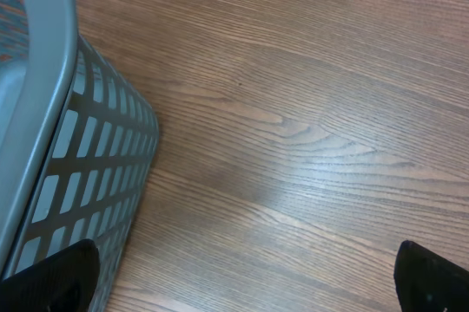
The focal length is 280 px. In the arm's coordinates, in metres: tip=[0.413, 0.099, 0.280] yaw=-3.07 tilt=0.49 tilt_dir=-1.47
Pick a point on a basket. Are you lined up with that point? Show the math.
Basket: at (62, 121)
Going straight down, the gripper lands at: (246, 189)
Offset right in the image ≈ -0.089 m
Offset up in the image ≈ 0.053 m
Image right, in the arm's axes = (cos(yaw), sin(yaw)) = (cos(-3.07), sin(-3.07)) = (-0.997, -0.072)
Image up, in the arm's axes = (-sin(yaw), cos(yaw)) = (0.072, -0.997)
Move = offset right × image right + offset up × image up = -0.089 × (-0.997, -0.072) + 0.053 × (0.072, -0.997) = (0.093, -0.046) m
Goal = tip + move = (0.413, 0.099) + (0.093, -0.046) = (0.506, 0.053) m
Distance to move = √(0.093² + (-0.046)²) = 0.104 m
Lined up (within 0.02 m)? 0.104 ≥ 0.02, so no
